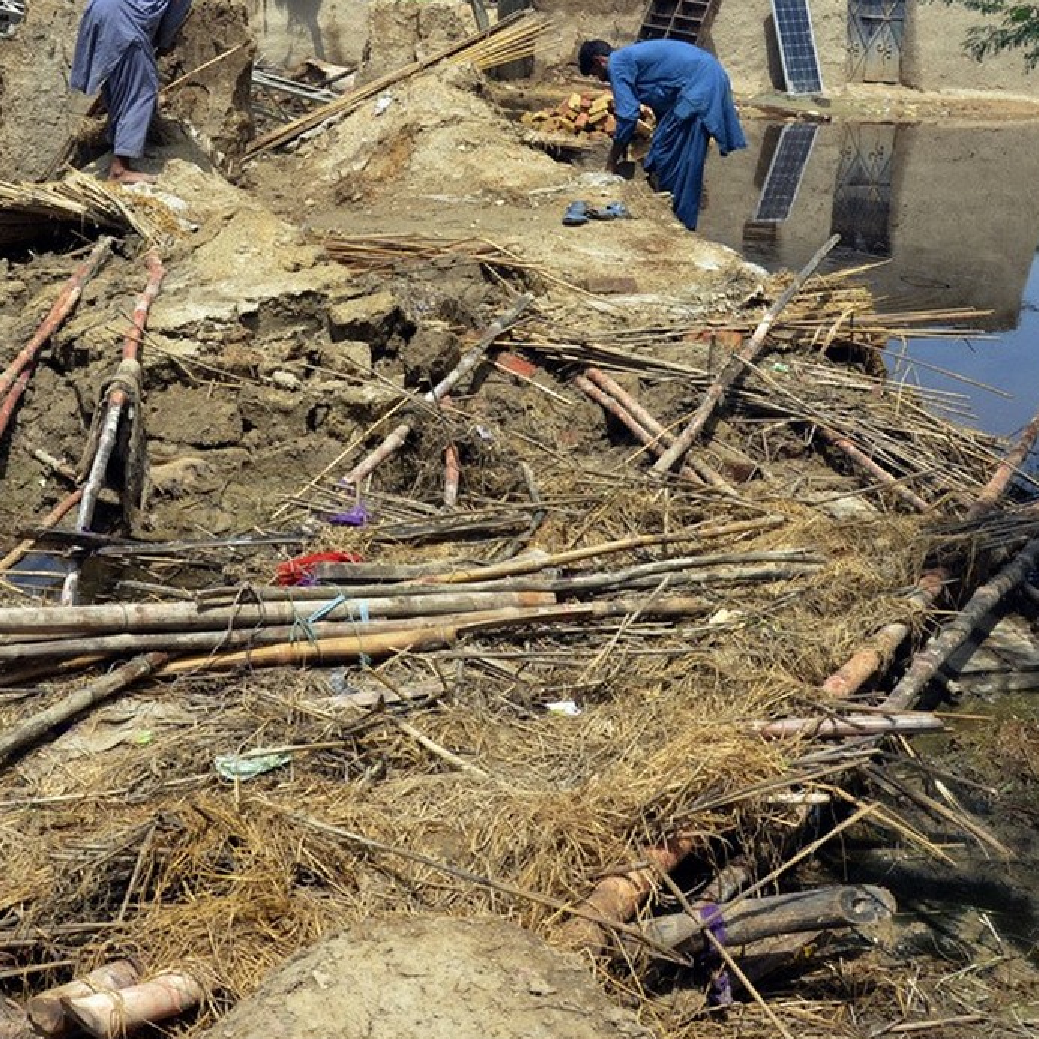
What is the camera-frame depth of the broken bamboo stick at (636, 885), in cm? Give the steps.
Edge pixels: (681, 834), (567, 948)
Actual span across the view ≈ 36.7 cm
Apparent span = √((681 - 567)² + (948 - 834)²) = 161 px
Focal length ≈ 1510 px
Distance from the camera = focal length × actual span / apparent span = 1510 × 36.7 / 161 = 344.2 cm
